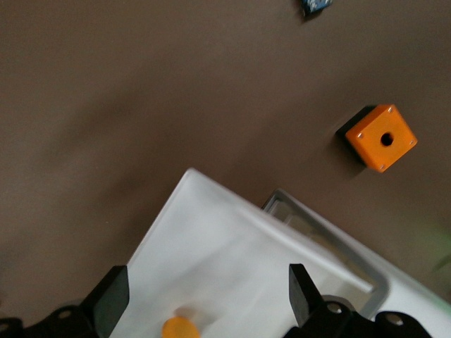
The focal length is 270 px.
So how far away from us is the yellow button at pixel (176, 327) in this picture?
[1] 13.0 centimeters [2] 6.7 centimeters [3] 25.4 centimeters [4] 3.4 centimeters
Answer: [3] 25.4 centimeters
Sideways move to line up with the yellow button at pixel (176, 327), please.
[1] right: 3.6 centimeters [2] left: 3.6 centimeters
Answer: [2] left: 3.6 centimeters
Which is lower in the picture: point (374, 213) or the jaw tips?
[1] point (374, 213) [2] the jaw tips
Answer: [2] the jaw tips
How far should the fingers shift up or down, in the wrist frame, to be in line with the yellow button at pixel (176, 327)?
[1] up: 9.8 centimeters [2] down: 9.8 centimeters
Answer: [2] down: 9.8 centimeters
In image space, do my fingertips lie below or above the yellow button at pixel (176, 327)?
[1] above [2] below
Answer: [1] above
